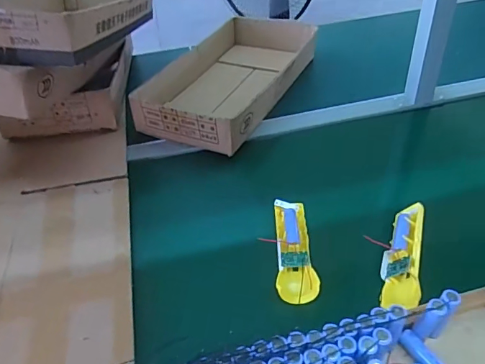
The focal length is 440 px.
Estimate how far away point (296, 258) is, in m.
0.58
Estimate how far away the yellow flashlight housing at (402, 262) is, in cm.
56.3
